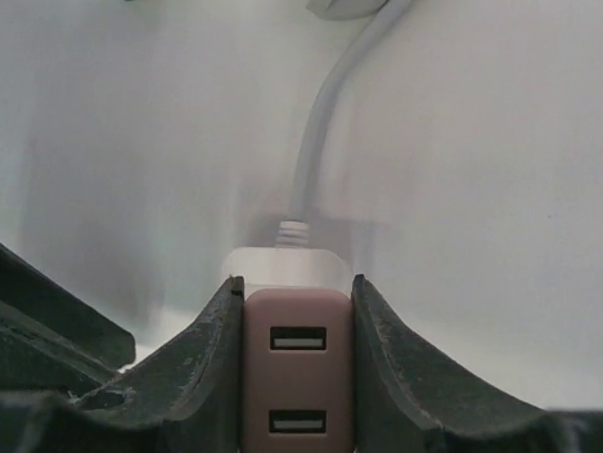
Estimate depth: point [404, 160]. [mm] 237 mm
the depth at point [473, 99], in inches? 9.3 in
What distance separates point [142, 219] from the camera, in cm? 25.1 cm
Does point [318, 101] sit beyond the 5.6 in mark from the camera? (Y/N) Y
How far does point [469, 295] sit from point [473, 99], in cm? 8.3 cm
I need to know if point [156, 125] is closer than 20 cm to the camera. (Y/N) N
